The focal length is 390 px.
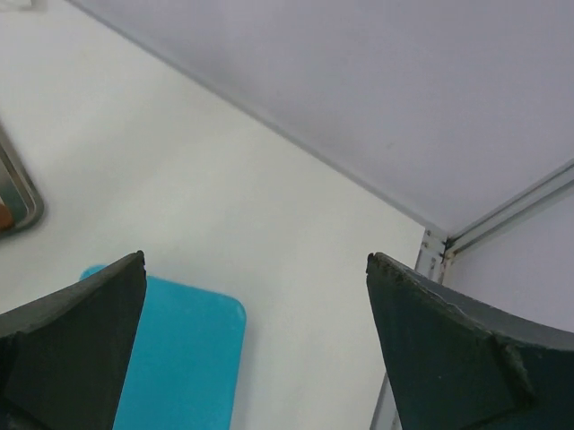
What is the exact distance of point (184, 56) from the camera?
69.3cm

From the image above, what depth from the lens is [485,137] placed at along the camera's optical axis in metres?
0.594

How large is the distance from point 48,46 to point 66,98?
4.76 inches

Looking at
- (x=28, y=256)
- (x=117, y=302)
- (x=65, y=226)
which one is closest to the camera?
(x=117, y=302)

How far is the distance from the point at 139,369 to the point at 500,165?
22.74 inches

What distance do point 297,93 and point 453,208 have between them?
340mm

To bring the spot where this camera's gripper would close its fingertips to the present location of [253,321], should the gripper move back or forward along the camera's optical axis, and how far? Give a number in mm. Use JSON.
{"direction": "forward", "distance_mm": 352}

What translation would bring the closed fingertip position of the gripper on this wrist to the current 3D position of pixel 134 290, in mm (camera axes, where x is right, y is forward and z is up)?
(-40, -19, -9)

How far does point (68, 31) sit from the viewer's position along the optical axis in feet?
2.099

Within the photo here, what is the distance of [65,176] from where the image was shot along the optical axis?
0.504 m

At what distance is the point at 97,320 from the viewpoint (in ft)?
0.328

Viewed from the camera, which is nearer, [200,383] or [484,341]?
[484,341]

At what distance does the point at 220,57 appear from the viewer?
66.8 centimetres

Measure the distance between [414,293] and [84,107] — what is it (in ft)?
2.006

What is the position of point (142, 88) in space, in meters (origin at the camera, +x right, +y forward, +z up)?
(-0.245, 0.635, 0.214)

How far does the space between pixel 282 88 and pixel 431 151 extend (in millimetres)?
269

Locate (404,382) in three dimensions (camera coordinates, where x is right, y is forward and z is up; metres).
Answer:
(0.033, 0.113, -0.048)

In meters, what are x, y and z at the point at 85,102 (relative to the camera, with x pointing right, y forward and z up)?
(-0.313, 0.579, 0.175)

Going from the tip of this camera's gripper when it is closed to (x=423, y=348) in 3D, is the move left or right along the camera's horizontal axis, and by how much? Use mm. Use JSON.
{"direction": "right", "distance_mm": 47}

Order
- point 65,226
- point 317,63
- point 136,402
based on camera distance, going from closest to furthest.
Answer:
1. point 136,402
2. point 65,226
3. point 317,63

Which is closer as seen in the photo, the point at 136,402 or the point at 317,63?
the point at 136,402

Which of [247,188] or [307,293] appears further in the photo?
[247,188]

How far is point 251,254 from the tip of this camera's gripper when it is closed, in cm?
40.6

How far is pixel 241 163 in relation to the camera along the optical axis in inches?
24.85

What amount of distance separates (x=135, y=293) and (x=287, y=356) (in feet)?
1.302

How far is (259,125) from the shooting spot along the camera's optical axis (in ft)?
2.271

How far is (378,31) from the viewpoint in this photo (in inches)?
21.44
